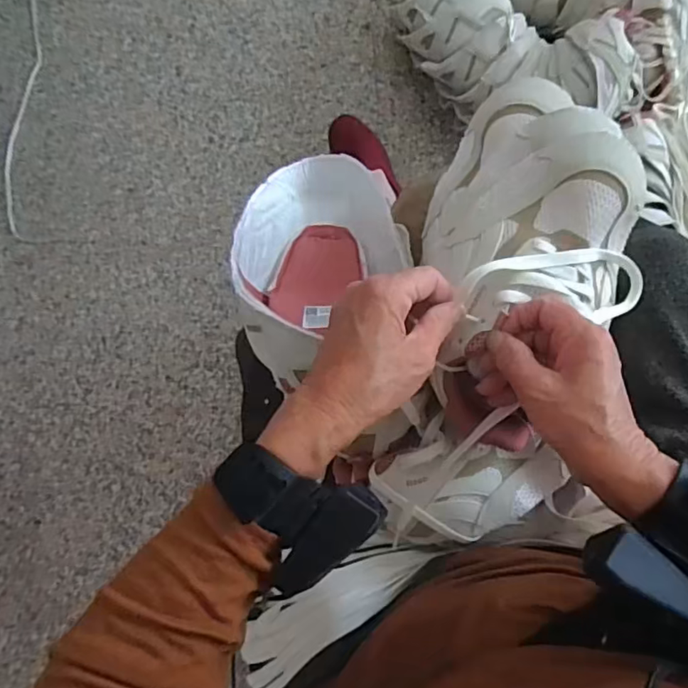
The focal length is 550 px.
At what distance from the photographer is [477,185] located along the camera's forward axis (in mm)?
422

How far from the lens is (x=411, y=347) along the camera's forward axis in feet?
1.066

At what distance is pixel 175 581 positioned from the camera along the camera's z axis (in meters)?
0.287

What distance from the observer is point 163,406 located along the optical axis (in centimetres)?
92.7

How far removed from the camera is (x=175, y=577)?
11.32 inches

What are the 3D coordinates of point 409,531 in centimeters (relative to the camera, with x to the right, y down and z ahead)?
(5.6, 15.5, 44.2)

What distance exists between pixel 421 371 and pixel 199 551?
0.516 feet

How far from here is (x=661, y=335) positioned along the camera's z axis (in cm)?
40.1

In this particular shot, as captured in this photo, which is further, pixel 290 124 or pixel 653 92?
pixel 290 124

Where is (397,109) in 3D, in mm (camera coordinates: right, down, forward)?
(98, -400, 953)

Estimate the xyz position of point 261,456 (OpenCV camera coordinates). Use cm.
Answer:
(-4.2, 6.1, 29.9)

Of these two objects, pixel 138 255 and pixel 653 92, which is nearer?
pixel 653 92

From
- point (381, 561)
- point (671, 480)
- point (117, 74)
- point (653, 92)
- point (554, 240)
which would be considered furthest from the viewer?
point (117, 74)

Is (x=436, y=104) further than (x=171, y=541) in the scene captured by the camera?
Yes

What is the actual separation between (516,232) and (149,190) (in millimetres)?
778

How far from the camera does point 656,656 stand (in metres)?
0.289

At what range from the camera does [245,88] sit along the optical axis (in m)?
1.003

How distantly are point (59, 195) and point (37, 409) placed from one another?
14.62 inches

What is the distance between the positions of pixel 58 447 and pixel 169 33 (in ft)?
2.450

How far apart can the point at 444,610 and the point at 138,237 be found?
82.0 cm

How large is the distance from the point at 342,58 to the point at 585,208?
74.3cm

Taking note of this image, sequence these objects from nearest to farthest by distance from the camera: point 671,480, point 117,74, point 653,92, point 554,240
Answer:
point 671,480
point 554,240
point 653,92
point 117,74

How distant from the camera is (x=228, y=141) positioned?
99.2 centimetres
